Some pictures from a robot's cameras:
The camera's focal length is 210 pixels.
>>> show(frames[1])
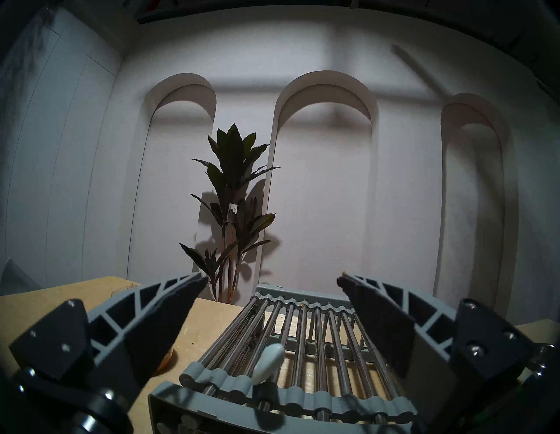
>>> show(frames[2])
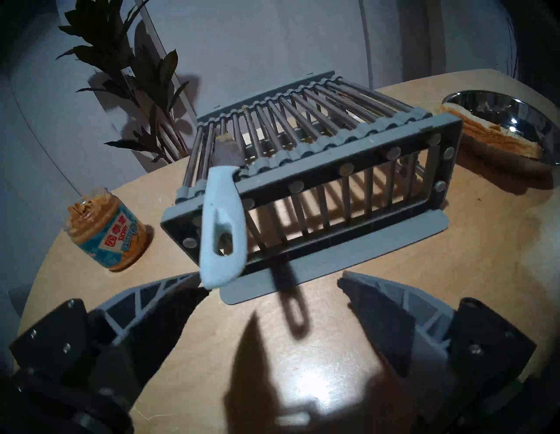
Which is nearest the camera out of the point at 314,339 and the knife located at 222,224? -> knife located at 222,224
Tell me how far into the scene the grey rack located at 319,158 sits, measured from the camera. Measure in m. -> 0.13
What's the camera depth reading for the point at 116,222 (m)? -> 0.23
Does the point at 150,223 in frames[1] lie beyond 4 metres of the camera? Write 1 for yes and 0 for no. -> 0
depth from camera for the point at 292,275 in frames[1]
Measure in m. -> 1.70
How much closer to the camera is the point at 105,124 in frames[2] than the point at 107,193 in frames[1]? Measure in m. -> 0.41
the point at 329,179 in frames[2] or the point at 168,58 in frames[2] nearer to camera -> point at 329,179 in frames[2]
